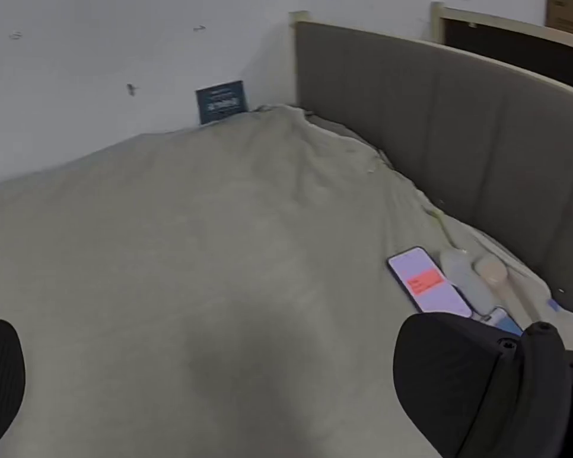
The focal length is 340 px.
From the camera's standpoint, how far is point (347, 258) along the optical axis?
0.594 meters

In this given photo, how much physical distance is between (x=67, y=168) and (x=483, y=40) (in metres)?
1.790

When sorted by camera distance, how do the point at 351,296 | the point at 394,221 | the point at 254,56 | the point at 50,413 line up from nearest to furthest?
1. the point at 50,413
2. the point at 351,296
3. the point at 394,221
4. the point at 254,56

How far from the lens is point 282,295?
0.547 meters

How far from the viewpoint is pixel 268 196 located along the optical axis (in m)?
0.740

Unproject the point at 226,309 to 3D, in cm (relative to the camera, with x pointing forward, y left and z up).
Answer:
(53.0, 9.0, -13.1)

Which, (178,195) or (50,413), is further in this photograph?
(178,195)

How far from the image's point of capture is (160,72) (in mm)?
974

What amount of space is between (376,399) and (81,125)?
1122 mm

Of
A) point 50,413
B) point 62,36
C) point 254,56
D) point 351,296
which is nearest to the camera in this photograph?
point 50,413

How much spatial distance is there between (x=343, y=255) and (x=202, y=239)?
26.8 cm

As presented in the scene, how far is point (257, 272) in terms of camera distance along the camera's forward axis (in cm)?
58.5

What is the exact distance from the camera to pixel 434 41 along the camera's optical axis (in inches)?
55.41

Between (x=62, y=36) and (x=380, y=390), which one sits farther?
(x=62, y=36)

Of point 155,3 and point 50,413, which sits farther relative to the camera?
point 155,3

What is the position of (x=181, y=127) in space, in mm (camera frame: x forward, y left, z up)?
(1124, 374, 360)

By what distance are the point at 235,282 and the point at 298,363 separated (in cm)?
18.0

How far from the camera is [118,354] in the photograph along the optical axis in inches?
17.94

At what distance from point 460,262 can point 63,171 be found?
107.0 cm

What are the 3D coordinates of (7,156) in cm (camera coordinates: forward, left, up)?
(87.5, 96.4, 20.8)

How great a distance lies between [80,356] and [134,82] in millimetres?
882

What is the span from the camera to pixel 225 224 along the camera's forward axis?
680 millimetres

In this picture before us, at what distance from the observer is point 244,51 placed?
41.77 inches
